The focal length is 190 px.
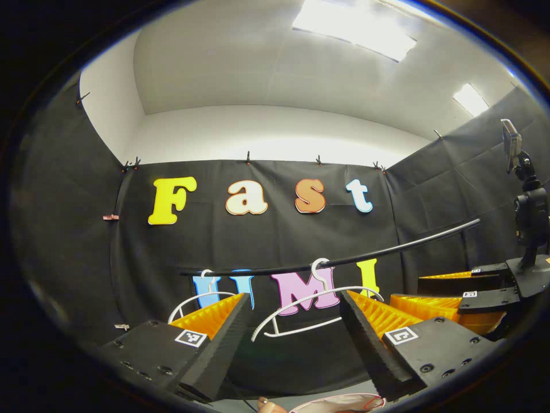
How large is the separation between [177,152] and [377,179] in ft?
5.14

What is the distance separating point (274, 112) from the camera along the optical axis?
1916 millimetres

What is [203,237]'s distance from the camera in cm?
85.1

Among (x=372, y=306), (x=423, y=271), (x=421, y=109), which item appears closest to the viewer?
(x=372, y=306)

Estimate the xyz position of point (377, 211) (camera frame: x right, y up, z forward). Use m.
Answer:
(0.587, -0.035, 0.939)

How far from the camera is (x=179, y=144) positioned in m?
1.41

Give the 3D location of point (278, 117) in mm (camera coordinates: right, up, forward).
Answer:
(13, 1151, 1879)

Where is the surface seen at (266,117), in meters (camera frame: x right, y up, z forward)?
(-0.123, 1.140, 1.849)

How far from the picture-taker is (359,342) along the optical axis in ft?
0.26

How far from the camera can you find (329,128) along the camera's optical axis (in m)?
1.87

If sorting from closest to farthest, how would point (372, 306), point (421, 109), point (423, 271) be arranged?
point (372, 306)
point (423, 271)
point (421, 109)

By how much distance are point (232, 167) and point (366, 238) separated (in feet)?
2.96

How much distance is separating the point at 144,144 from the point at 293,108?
1753 millimetres

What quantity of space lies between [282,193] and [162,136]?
1.39 metres

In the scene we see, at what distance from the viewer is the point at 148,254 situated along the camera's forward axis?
763mm

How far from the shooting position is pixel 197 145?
143.9 cm

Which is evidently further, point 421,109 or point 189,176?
point 421,109

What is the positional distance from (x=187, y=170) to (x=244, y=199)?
0.42 metres

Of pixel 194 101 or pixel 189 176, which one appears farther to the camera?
pixel 194 101

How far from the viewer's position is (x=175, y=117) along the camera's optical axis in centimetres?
158.1

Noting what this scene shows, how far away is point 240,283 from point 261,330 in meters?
0.30

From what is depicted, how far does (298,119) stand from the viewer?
6.302ft

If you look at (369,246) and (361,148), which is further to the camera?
(361,148)
